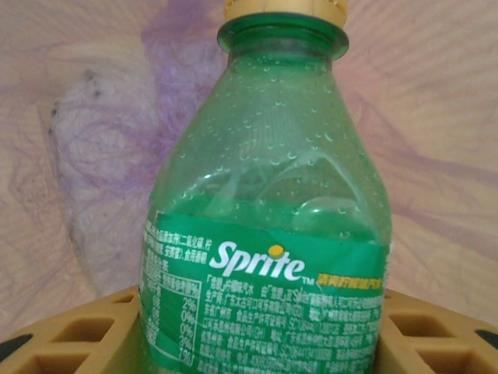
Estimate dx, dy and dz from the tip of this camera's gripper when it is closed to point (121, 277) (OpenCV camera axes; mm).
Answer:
(-94, 34, 131)

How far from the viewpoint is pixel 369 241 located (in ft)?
0.189

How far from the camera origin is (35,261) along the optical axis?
21.9cm

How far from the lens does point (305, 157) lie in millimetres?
61

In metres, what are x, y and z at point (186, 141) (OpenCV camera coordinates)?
(-0.014, -0.010, 0.071)

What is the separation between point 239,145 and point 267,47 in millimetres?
27

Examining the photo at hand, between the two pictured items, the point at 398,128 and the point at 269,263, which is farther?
the point at 398,128

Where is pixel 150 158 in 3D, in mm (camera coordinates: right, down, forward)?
(-68, -19, 216)

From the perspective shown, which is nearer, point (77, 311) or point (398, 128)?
point (77, 311)

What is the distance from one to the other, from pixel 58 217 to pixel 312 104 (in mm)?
213

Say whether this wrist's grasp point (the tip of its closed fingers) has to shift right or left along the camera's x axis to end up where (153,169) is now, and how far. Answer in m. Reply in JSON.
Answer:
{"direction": "left", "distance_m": 0.067}

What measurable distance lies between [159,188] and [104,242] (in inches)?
7.17

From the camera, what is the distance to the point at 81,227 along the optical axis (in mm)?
219

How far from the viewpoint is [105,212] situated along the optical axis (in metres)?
0.219

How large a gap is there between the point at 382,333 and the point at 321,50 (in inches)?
2.63

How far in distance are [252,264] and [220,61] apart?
0.596 feet

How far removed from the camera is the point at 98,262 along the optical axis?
0.224m

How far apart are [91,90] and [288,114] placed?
0.187 m

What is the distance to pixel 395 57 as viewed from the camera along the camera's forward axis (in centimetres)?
21.8

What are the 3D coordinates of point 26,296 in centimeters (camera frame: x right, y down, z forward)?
(-16.5, 8.3, 22.4)

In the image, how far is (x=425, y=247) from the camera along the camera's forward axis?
23.4cm

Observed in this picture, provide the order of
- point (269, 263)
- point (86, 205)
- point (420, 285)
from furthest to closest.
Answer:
1. point (420, 285)
2. point (86, 205)
3. point (269, 263)

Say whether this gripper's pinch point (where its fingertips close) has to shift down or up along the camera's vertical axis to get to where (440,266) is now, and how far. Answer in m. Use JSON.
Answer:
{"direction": "down", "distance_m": 0.029}

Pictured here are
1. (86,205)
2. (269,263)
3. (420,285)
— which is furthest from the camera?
(420,285)

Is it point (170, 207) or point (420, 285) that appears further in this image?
point (420, 285)

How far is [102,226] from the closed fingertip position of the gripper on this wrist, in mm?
165

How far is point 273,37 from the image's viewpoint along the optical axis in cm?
7.2
